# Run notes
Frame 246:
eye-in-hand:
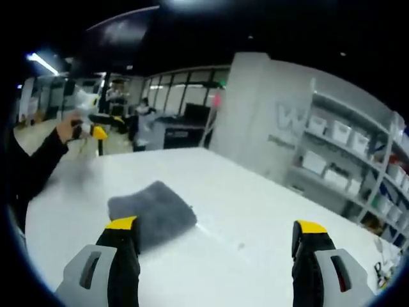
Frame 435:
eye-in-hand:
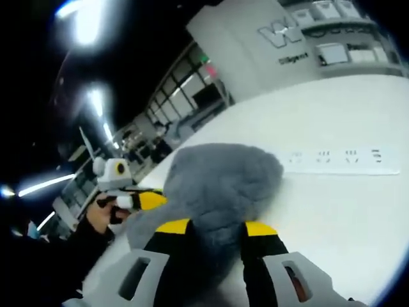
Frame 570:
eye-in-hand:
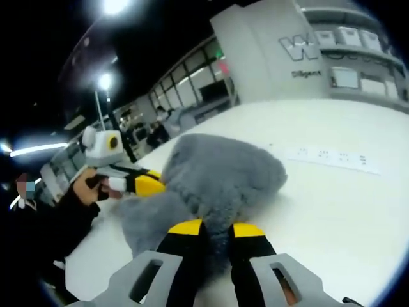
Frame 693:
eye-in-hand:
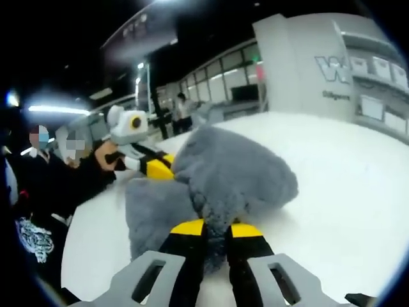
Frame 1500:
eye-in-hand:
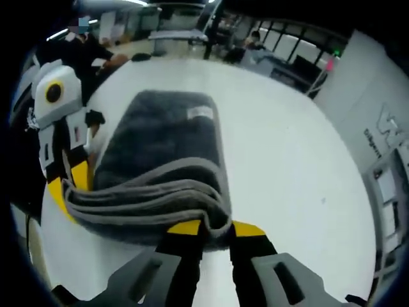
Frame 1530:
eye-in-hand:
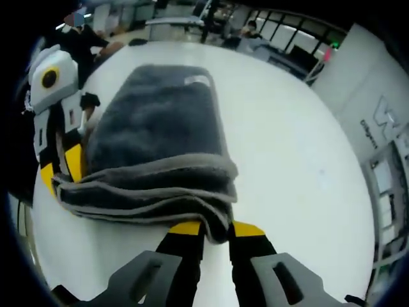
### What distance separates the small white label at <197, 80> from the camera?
219 mm

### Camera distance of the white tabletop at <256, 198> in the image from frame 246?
590 mm

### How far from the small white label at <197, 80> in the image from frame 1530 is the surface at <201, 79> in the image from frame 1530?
11 mm

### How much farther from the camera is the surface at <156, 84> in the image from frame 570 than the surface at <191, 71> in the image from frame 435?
1524 mm

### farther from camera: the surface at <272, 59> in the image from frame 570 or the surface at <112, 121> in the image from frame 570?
the surface at <272, 59> in the image from frame 570

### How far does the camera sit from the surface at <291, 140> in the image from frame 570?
284 mm

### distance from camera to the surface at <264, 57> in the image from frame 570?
1757 mm

